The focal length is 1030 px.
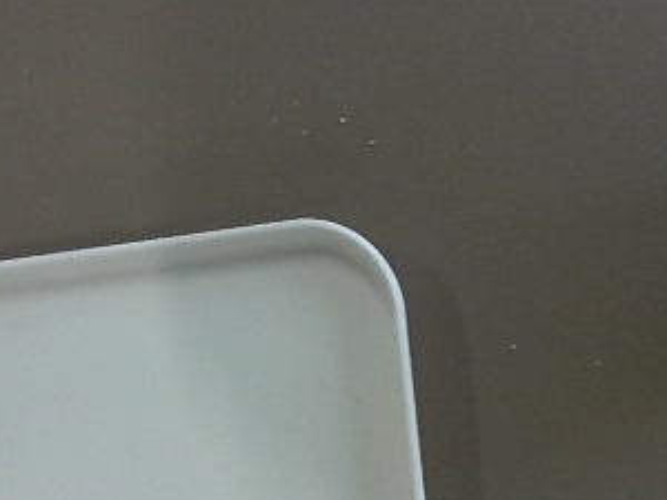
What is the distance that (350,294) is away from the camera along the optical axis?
349 mm

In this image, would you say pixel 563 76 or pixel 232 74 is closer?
pixel 563 76

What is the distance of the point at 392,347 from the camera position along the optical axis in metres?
0.342

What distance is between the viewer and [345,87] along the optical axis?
1.179 feet

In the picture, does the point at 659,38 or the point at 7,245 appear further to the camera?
the point at 7,245

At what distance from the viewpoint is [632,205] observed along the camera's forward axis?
0.322 metres

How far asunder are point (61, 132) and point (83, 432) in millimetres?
110

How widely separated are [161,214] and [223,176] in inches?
1.06

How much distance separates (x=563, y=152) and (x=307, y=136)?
0.089 meters

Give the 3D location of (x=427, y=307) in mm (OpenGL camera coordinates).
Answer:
(31, -19, -341)

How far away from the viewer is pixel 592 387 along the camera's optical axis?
320mm

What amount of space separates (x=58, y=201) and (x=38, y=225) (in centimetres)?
1.2

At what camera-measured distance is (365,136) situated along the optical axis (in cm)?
35.5

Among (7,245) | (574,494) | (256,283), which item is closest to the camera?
(574,494)

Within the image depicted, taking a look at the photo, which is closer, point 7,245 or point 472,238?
point 472,238

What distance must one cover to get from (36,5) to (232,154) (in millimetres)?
99

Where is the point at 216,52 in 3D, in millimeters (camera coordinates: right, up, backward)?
(-41, 70, -377)

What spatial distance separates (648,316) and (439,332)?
68mm

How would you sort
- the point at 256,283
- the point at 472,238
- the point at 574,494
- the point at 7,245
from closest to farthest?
the point at 574,494
the point at 472,238
the point at 256,283
the point at 7,245

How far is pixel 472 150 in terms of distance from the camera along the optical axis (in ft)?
1.122

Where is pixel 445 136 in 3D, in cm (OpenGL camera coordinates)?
(3.8, 3.8, -34.5)

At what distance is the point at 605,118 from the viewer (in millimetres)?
328

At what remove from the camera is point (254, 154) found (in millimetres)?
368
